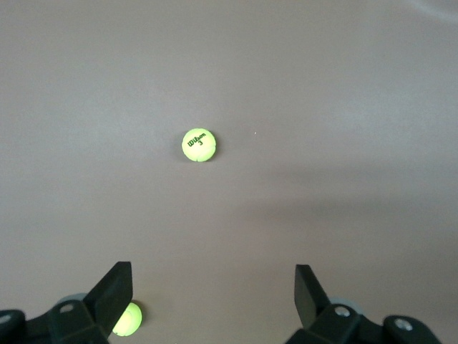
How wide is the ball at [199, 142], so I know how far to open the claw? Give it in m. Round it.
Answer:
0.07 metres
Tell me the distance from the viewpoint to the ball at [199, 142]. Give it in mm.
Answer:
548 millimetres
